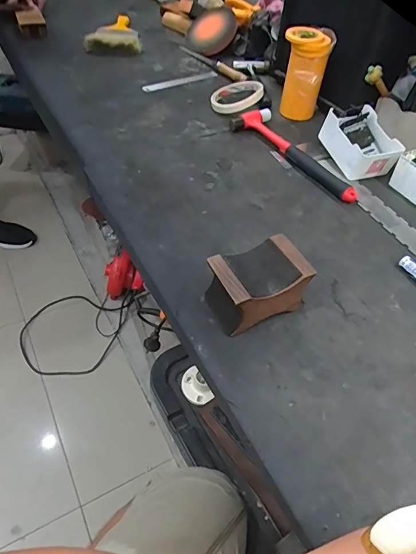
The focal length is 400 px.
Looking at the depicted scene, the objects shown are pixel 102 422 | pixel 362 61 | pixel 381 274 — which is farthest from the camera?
pixel 102 422

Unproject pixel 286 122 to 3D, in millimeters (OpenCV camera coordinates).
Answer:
(136, -269, 696)

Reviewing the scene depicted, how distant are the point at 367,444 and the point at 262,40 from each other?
31.12 inches

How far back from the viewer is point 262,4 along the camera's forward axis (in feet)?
2.743

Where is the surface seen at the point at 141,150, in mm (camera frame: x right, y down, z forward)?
(-103, -195, 615)

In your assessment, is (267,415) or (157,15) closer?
(267,415)

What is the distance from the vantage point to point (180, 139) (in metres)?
0.644

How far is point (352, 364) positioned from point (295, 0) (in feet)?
2.026

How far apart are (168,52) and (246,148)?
0.362m

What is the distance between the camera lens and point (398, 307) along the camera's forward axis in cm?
44.8

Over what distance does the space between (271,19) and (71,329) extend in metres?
1.029

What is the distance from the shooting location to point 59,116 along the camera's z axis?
2.087 ft

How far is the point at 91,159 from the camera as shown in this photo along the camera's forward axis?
0.578 metres

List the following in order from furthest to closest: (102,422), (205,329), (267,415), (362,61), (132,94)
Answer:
(102,422) → (132,94) → (362,61) → (205,329) → (267,415)

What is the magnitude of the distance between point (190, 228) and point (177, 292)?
0.103 metres

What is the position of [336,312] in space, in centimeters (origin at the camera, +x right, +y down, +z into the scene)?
(14.1, 3.9, 43.8)

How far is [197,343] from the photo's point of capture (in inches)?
16.06

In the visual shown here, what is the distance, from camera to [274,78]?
0.803 meters

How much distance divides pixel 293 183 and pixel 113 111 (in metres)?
0.332

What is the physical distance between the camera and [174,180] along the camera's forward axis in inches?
22.47

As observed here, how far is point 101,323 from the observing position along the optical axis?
130.6cm

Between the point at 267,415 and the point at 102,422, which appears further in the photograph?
the point at 102,422

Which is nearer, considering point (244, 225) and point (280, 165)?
point (244, 225)
